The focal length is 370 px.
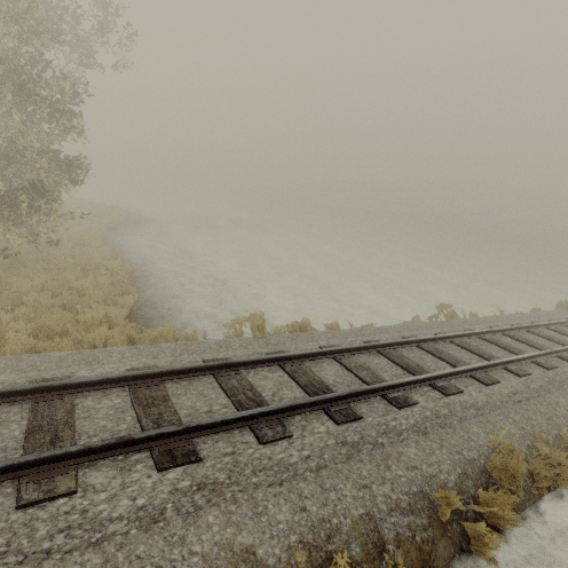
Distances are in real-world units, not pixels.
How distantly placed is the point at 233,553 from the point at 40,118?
466 inches

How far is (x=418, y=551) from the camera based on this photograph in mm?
4385

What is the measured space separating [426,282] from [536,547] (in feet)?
67.2

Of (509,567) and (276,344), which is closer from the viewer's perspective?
(509,567)

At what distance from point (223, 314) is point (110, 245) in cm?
948

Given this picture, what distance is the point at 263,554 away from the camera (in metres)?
3.72

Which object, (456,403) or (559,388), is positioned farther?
(559,388)

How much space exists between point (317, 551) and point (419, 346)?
656cm

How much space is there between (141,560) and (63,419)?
7.61 feet

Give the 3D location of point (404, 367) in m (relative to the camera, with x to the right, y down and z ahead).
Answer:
(2.72, 1.88, 8.15)

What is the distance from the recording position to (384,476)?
16.5 feet

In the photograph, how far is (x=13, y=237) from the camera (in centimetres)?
1022

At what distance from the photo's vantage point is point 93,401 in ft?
17.8

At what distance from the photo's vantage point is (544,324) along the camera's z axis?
13020 millimetres

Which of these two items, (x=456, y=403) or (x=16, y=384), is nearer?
(x=16, y=384)

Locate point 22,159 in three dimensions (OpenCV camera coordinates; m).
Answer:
(-8.02, -3.78, 11.45)

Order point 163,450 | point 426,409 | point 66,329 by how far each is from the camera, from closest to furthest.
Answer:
1. point 163,450
2. point 426,409
3. point 66,329

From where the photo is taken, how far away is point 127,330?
853 centimetres

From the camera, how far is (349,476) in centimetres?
494

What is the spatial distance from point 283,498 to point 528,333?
11.5m

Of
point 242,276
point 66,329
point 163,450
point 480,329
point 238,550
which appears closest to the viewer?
point 238,550
